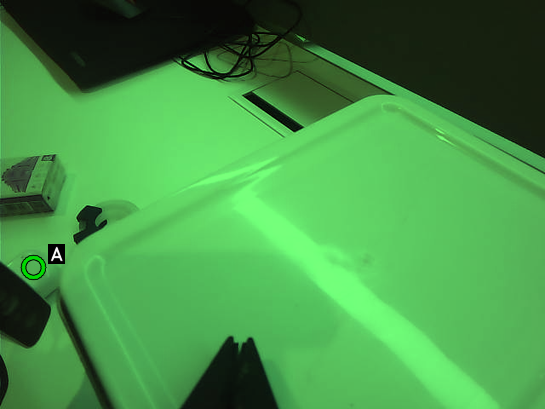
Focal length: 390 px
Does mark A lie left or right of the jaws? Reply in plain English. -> The answer is left.
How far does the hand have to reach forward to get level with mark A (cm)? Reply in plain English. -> Around 15.7 cm forward.
